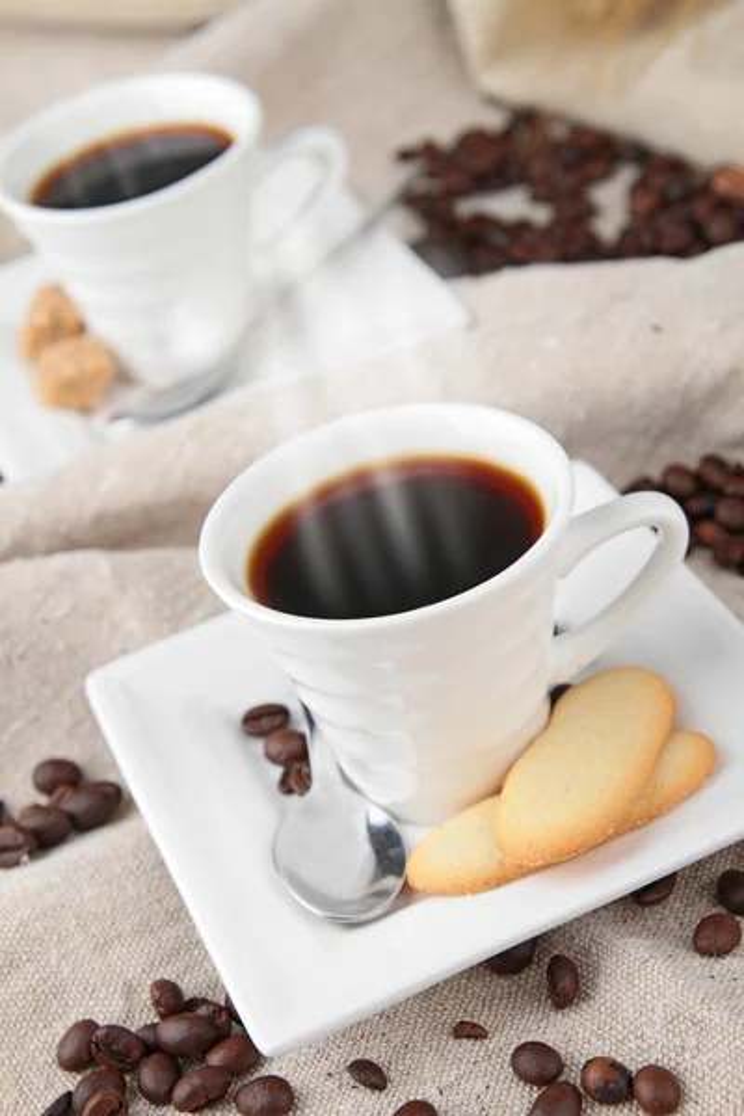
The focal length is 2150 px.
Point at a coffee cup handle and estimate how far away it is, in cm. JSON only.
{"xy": [640, 584], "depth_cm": 43.3}
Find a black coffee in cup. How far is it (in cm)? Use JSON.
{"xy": [393, 536], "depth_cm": 42.5}
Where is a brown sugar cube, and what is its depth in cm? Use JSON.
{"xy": [49, 322], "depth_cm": 63.6}
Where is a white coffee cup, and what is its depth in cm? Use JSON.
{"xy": [451, 650], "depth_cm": 39.8}
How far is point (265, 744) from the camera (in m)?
0.463
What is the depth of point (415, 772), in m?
0.429
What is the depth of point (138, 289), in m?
0.601
